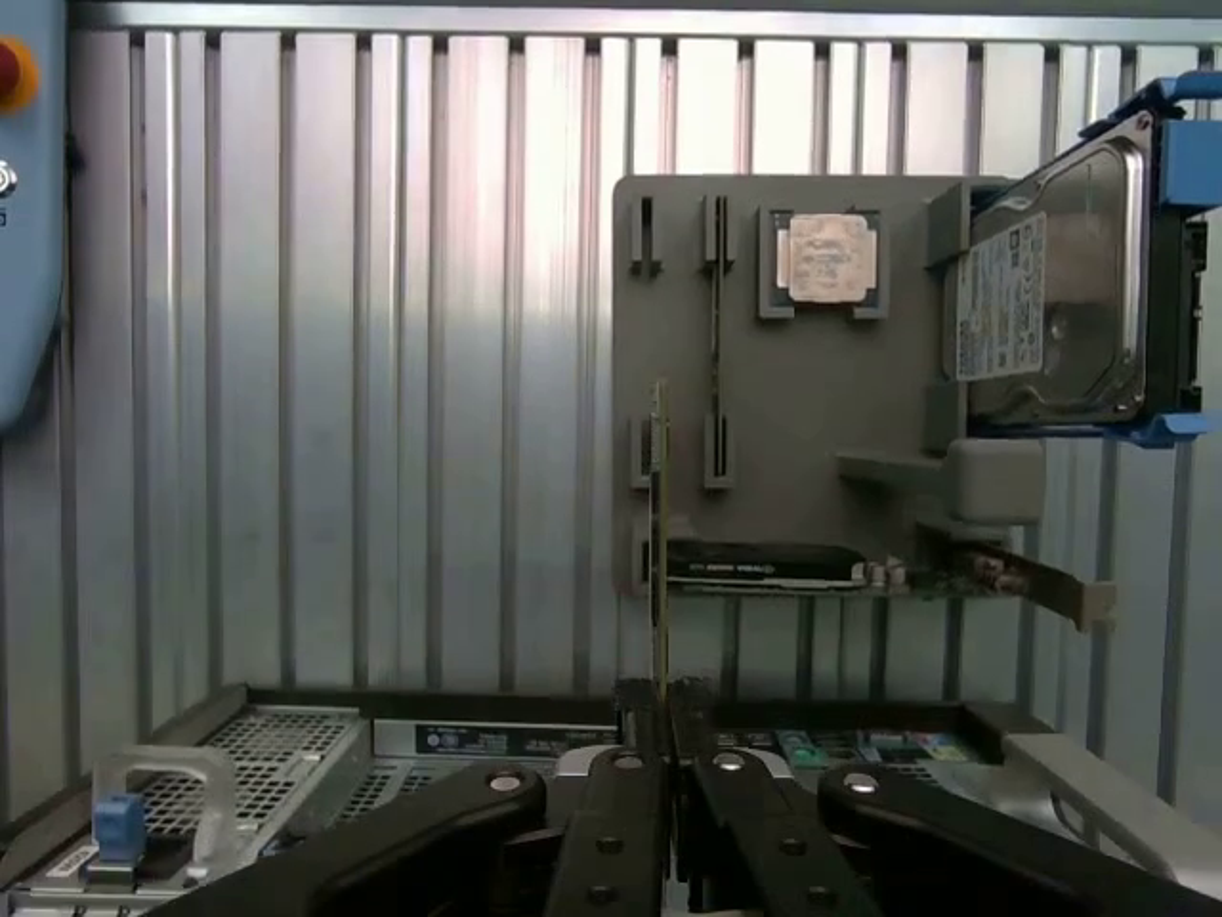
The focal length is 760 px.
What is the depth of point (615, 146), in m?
0.389
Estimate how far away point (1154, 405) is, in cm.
24.0
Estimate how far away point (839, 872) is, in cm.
7.7
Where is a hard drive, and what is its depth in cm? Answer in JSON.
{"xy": [1075, 287], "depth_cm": 26.8}
